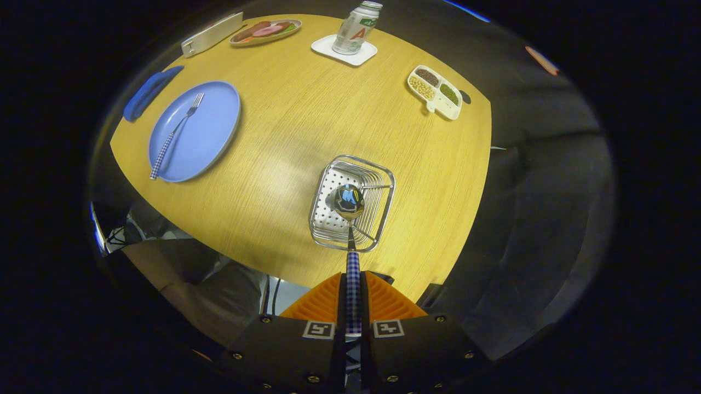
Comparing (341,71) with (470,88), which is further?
(470,88)

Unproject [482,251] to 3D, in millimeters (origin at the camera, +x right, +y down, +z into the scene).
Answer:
(385, 165, 424)

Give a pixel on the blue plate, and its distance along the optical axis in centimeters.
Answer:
(219, 120), 19.6 centimeters

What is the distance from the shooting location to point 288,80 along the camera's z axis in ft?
0.763

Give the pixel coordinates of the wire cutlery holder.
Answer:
(328, 216)

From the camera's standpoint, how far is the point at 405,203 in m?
0.297

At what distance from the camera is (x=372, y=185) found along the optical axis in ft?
0.864

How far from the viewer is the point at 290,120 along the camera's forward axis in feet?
0.790

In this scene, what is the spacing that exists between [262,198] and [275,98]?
0.194m

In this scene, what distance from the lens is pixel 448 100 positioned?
1.011 ft

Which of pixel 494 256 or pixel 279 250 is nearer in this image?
pixel 279 250

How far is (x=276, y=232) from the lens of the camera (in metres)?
0.244

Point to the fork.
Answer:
[166,144]

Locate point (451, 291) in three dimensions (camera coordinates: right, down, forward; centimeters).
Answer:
(27.6, 28.5, 40.0)

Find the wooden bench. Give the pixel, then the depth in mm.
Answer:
(306, 126), 249 mm

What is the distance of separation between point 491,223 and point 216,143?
70.4cm

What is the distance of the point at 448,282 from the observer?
1.310 feet

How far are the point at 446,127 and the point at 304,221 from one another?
35.9cm

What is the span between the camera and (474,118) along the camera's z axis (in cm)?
36.0

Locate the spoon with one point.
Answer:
[350,230]

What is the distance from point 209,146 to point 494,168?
806 millimetres
